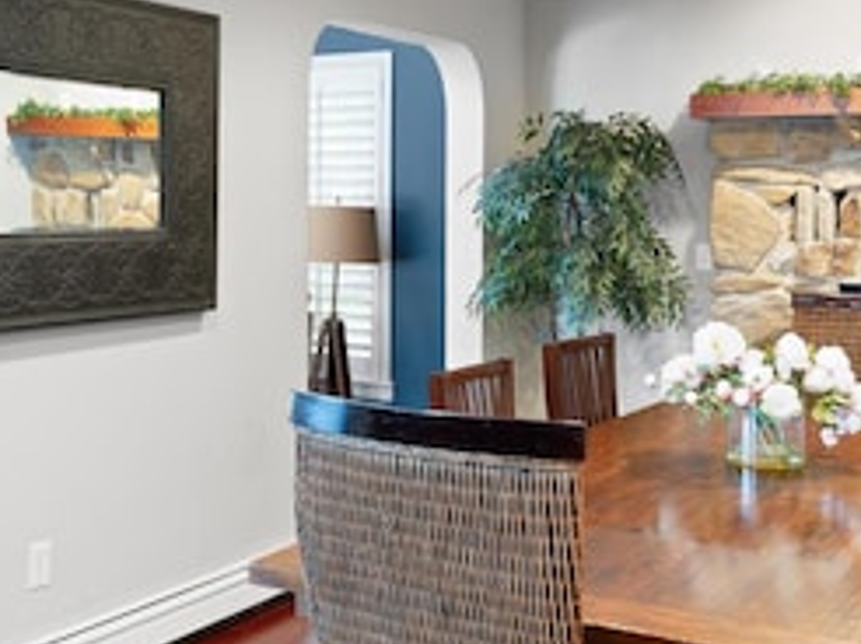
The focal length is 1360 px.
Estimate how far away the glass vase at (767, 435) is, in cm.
300.0
